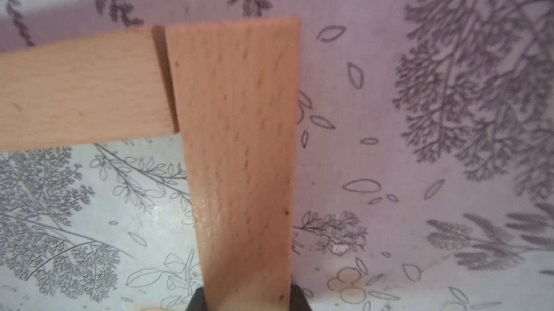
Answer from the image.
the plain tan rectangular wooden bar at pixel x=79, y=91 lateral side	left
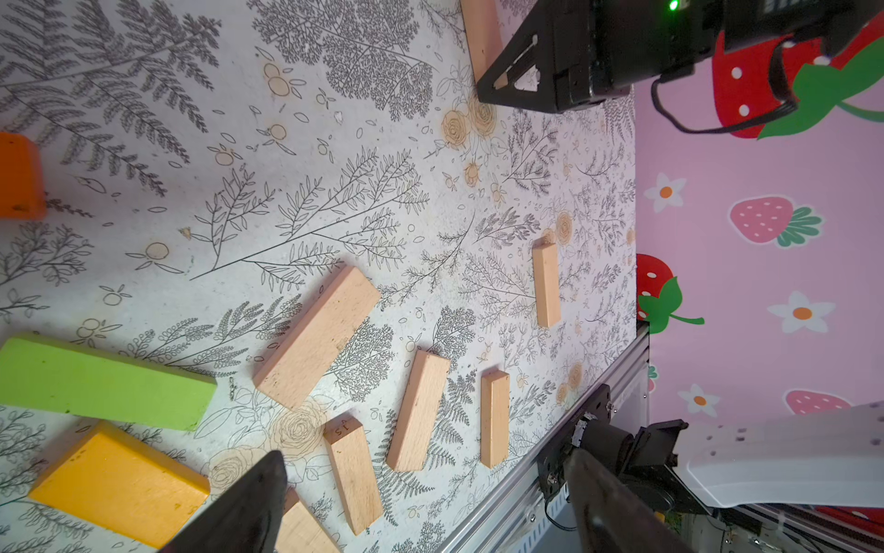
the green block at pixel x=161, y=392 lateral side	left
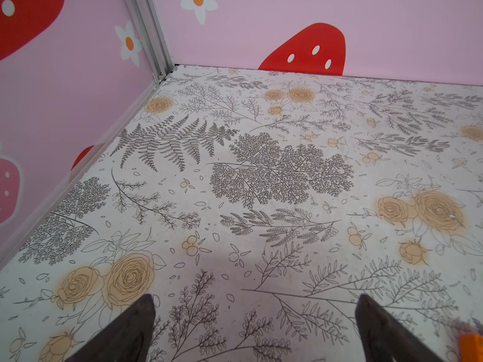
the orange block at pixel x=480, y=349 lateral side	right
